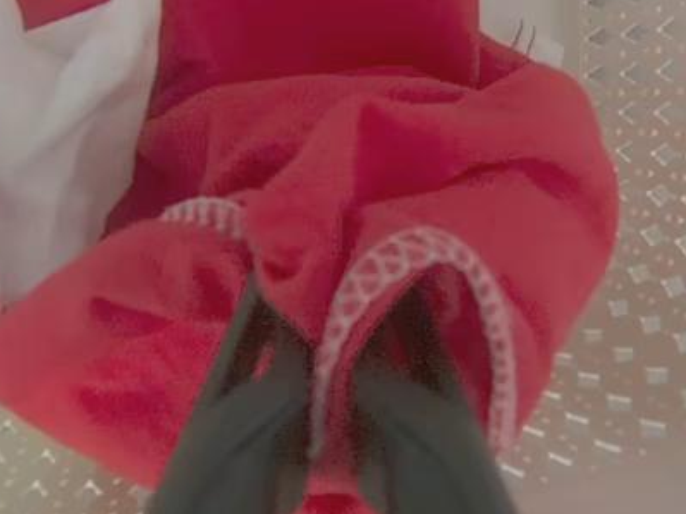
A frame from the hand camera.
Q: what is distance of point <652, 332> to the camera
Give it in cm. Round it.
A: 20
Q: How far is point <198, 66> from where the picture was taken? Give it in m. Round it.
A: 0.16
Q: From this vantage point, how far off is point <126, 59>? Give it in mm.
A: 151
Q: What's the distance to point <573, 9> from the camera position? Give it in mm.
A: 226
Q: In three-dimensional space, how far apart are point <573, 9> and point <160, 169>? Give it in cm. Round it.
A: 13
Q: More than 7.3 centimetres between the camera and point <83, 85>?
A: Yes.
